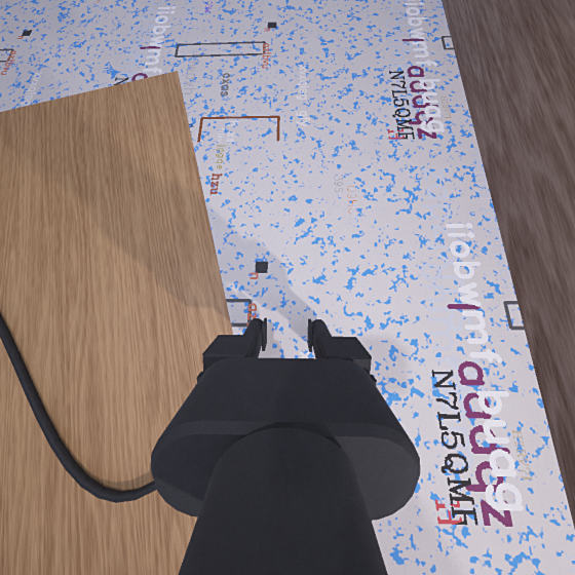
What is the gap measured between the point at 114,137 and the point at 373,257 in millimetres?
309

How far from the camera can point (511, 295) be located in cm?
17.7

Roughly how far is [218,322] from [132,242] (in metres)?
0.118

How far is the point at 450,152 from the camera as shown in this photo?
21.2cm

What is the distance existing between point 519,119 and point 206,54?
0.438 m

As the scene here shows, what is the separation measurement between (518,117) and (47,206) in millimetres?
608

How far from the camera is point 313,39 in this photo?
25.7cm

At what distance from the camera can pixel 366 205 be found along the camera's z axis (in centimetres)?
20.1

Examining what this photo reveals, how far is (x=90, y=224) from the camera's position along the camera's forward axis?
0.204m

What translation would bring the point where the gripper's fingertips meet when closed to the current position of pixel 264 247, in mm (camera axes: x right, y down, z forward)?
(-22, -73, 23)

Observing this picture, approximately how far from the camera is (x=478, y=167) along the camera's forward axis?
20.7 cm

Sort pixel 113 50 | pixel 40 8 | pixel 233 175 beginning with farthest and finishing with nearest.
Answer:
pixel 40 8 > pixel 113 50 > pixel 233 175

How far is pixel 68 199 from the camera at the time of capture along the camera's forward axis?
0.211 m

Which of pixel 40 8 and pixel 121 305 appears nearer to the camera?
pixel 121 305

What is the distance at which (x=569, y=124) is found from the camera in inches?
9.49

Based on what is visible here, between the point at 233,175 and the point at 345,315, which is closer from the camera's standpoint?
the point at 345,315

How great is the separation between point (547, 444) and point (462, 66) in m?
0.611

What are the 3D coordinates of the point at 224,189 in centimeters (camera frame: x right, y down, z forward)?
(-6.5, -10.0, 20.9)

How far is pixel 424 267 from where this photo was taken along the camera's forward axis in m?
0.185

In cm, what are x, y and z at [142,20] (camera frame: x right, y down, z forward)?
(-19.5, -35.9, 27.5)

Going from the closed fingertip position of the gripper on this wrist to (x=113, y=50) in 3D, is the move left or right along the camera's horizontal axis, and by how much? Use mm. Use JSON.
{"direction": "left", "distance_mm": 223}

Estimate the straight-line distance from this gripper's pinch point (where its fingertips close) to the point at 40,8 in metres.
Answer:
0.560

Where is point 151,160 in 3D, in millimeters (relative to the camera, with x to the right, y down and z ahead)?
(-146, -136, 220)

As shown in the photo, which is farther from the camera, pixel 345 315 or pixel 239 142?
pixel 239 142

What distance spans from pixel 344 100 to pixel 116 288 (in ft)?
1.019

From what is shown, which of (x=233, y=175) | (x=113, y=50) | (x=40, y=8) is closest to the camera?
(x=233, y=175)
